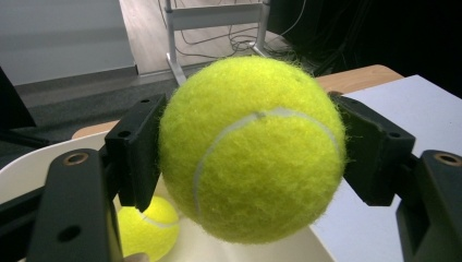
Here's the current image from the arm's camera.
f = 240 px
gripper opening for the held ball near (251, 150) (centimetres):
6
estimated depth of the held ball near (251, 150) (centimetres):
5
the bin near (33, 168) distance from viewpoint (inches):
7
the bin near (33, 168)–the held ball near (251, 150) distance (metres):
0.20
